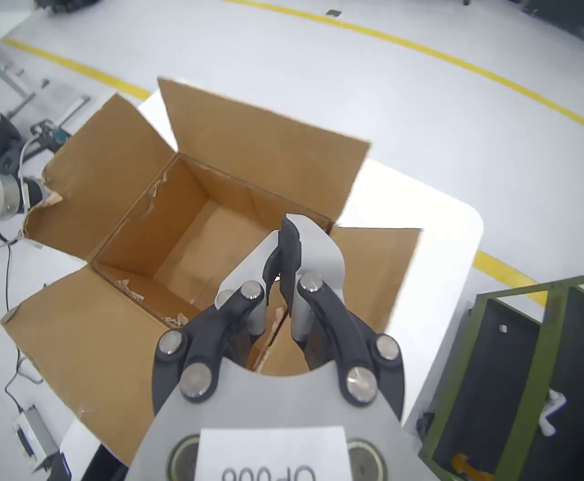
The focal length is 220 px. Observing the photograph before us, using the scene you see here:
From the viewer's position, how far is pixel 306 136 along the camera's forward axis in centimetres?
24.9

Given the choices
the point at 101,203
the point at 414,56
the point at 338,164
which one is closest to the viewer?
the point at 338,164

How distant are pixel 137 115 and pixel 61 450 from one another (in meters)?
1.020

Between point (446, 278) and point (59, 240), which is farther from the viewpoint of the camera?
point (446, 278)

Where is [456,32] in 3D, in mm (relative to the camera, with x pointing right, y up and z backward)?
(1491, 1735, -1652)

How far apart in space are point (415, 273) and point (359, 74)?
5.429 feet

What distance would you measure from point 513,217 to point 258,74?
6.104 feet

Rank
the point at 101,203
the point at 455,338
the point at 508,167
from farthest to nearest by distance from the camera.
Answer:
1. the point at 508,167
2. the point at 455,338
3. the point at 101,203

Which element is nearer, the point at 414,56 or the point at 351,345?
the point at 351,345

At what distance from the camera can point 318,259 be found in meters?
0.098

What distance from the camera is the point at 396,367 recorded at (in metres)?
0.065

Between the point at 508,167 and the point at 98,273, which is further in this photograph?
the point at 508,167

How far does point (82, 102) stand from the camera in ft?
5.200

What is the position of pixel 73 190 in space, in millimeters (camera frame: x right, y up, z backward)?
(-282, 60, -283)

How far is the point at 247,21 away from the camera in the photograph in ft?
6.001

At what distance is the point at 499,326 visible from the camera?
2.586 feet

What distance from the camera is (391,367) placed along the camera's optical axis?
0.064m

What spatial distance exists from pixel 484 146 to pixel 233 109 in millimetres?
1680

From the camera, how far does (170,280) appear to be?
18.26 inches

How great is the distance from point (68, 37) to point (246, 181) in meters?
3.377

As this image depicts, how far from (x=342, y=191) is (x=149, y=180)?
1.035 feet

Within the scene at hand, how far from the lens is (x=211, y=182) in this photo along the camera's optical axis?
16.69 inches

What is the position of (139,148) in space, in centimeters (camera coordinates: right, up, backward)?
(-22.6, 13.5, -33.6)
